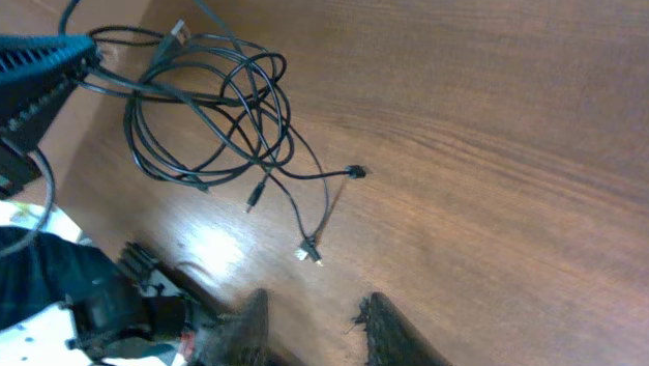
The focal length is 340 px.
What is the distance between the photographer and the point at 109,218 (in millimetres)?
678

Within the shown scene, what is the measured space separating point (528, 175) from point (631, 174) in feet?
0.27

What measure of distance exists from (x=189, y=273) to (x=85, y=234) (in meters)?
0.34

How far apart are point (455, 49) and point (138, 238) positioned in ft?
2.01

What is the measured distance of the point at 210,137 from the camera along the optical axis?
595 millimetres

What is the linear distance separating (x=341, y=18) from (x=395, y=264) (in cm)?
38.3

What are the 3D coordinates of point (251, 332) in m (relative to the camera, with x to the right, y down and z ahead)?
(-0.015, 0.030, 0.068)

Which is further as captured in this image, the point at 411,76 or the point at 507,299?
the point at 411,76

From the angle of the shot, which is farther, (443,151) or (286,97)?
(286,97)

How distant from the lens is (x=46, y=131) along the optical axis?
0.20m

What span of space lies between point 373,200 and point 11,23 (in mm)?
788

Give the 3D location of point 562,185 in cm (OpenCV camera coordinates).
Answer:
(23.9, 0.2, 33.7)

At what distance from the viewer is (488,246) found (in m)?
0.35

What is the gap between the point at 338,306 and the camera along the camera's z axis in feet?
1.35

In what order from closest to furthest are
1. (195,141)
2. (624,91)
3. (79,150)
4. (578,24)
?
(624,91) < (578,24) < (195,141) < (79,150)

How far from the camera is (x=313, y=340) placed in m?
0.41

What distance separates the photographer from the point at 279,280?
458 millimetres

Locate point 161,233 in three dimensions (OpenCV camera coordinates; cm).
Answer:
(-28.9, 9.0, 59.1)

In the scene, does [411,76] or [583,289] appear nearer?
[583,289]

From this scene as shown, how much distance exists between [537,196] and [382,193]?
16.6cm

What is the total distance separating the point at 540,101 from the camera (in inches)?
14.38

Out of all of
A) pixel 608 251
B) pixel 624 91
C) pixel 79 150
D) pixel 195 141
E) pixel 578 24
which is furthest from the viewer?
pixel 79 150

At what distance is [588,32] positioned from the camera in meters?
0.36
